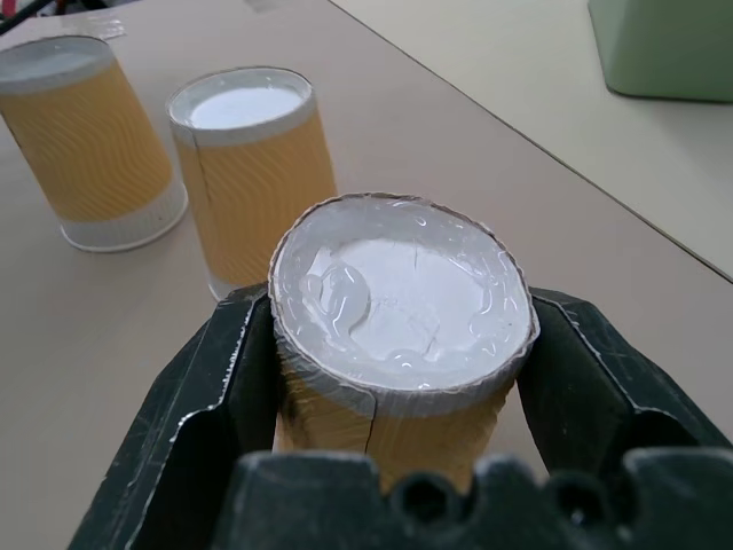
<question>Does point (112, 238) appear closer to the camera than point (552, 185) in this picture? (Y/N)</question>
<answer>Y</answer>
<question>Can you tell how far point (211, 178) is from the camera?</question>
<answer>Maybe 16.3 centimeters.</answer>
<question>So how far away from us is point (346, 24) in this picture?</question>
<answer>That's 52.2 centimeters.</answer>
